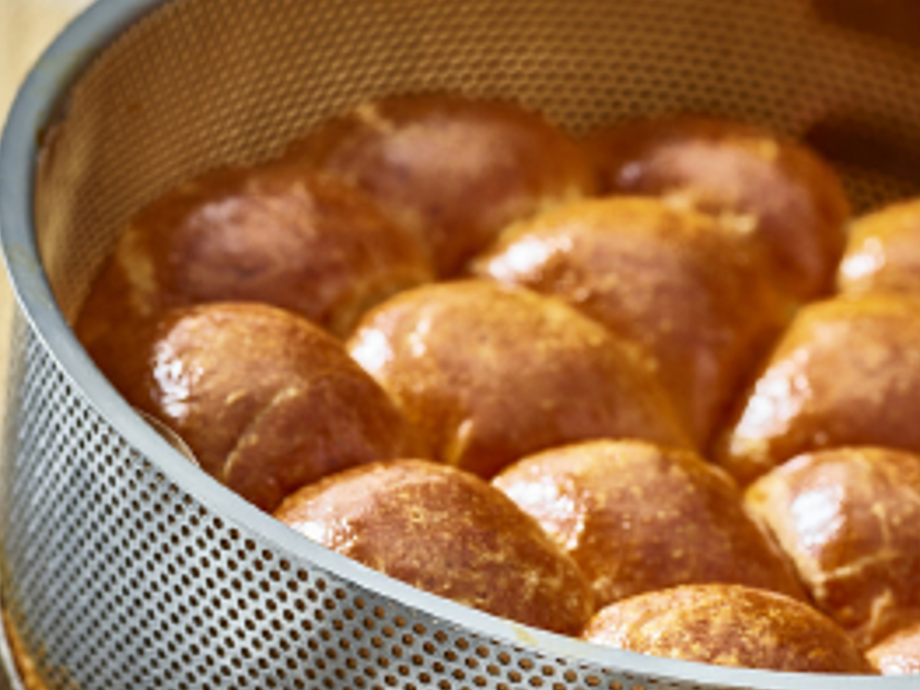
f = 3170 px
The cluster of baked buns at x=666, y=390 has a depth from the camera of 0.539 m.
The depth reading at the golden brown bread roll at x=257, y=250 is 0.534 m.
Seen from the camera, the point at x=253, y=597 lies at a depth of 0.446 m.
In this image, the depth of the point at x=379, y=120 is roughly 0.580 m.
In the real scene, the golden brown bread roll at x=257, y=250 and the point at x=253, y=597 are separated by 0.106 m, point to point.
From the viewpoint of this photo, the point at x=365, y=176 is 0.570 m away.
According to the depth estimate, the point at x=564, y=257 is 0.551 m from the camera.
